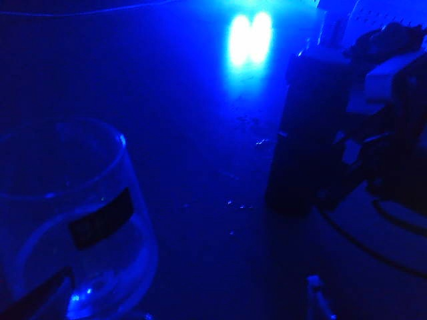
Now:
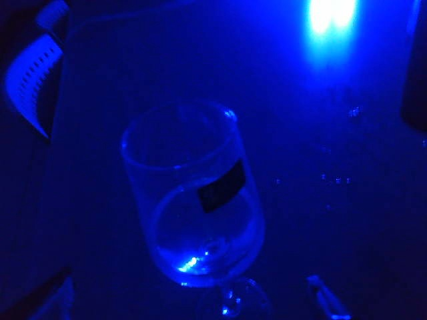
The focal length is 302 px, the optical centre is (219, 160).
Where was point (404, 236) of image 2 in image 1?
[297, 261]
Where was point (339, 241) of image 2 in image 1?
[240, 266]
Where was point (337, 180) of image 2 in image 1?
[243, 205]
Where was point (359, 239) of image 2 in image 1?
[258, 264]
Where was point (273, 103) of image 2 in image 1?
[189, 126]
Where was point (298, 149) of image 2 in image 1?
[209, 174]
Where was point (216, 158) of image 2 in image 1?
[99, 185]
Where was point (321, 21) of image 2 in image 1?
[239, 55]
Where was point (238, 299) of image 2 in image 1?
out of view
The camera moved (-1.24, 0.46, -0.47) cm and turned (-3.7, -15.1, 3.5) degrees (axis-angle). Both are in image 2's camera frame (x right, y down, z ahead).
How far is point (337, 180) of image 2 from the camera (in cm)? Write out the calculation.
Same point in image 1: (243, 205)
Lens distortion: small
With the camera's turn undone = (243, 205) rotated by (3.7, 15.1, -3.5) degrees = (329, 183)
Disparity in x = 329 - 337 = -8 px, too small to triangulate
Depth ≈ 39.8 cm
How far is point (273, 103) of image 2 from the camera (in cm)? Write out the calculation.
Same point in image 1: (189, 126)
Lens distortion: small
With the camera's turn undone = (189, 126) rotated by (3.7, 15.1, -3.5) degrees = (267, 105)
Disparity in x = 267 - 273 = -6 px, too small to triangulate
Depth ≈ 56.4 cm
